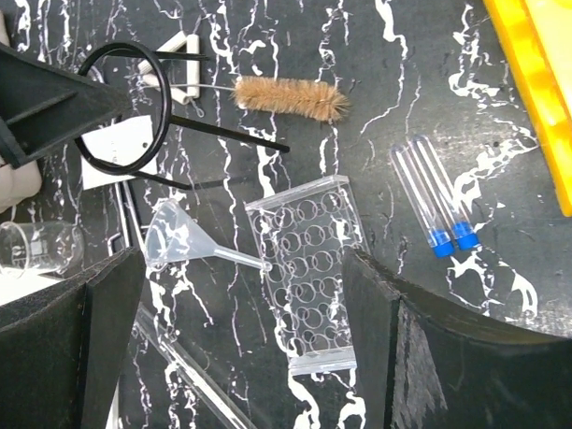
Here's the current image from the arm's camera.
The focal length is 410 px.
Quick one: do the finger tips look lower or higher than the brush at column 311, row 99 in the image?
lower
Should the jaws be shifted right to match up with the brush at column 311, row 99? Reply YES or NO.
YES
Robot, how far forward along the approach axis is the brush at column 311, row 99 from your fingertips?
173 millimeters
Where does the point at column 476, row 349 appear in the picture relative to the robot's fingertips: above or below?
below
